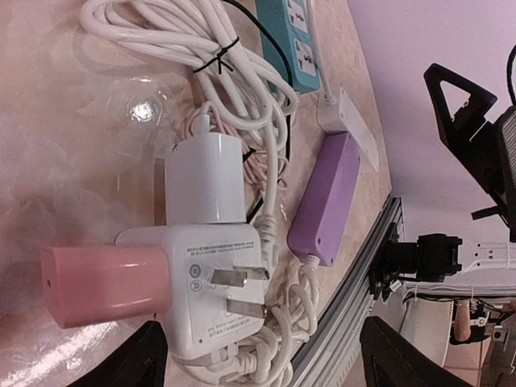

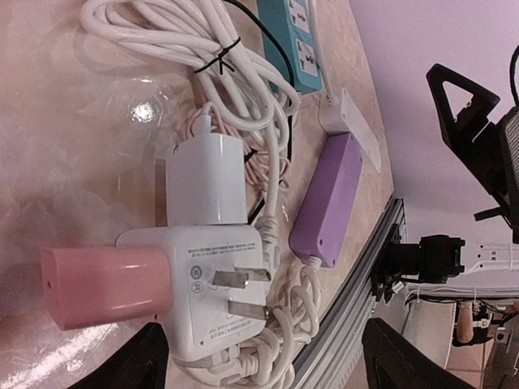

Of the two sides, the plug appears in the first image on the right.
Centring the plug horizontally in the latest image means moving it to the left.
